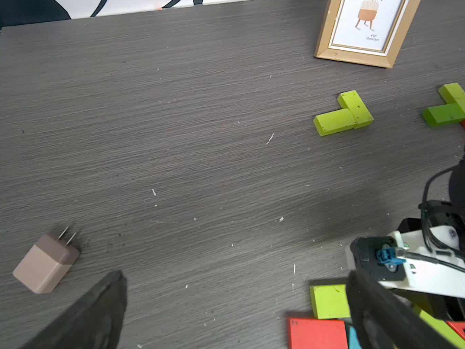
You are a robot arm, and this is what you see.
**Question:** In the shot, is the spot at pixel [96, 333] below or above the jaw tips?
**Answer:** below

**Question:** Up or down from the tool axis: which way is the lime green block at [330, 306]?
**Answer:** down

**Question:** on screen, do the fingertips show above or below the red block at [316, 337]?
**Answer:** above

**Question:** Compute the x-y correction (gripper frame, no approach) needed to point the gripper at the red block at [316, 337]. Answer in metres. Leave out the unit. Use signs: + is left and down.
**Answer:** (-0.087, 0.179)

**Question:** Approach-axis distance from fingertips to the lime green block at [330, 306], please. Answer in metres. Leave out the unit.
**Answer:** 0.092

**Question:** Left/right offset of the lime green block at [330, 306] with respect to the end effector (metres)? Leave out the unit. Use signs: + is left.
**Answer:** -0.106

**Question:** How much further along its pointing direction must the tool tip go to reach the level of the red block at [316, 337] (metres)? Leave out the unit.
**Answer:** 0.071

